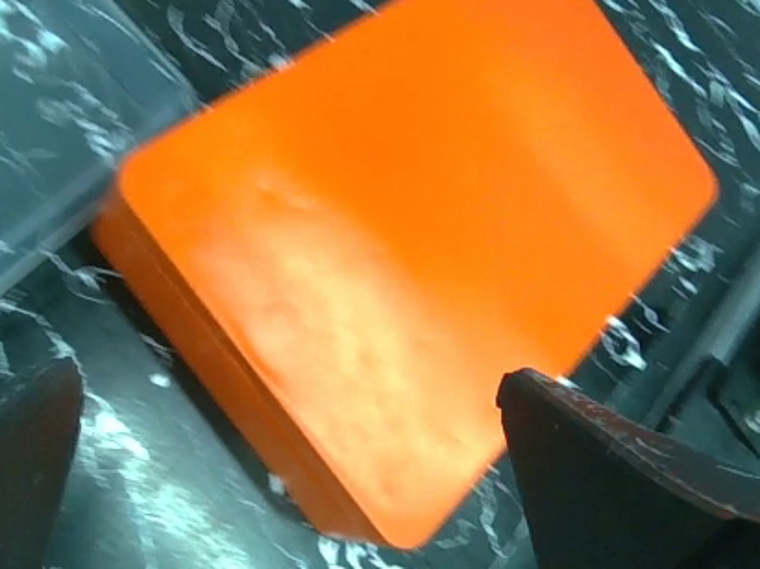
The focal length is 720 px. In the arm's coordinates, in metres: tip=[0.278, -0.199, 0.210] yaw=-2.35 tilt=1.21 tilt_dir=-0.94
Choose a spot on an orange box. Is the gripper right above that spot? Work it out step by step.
Orange box: pixel (418, 215)
Where the gripper would land: (123, 456)
Error right in the picture ≈ 0.114 m
Error up in the picture ≈ 0.110 m
Picture right, in the arm's axes = (cos(yaw), sin(yaw)) = (cos(-2.35), sin(-2.35)) = (-0.703, -0.711)
Picture up, in the arm's axes = (-sin(yaw), cos(yaw)) = (0.711, -0.703)
Move = error right * picture right + error up * picture up = 0.114 * (-0.703, -0.711) + 0.110 * (0.711, -0.703) = (-0.002, -0.158) m
New position = tip + move = (0.278, -0.199) + (-0.002, -0.158) = (0.276, -0.357) m
Length of the move = sqrt((-0.002)^2 + (-0.158)^2) = 0.158 m
Lined up (within 0.02 m)? 0.158 >= 0.02, so no
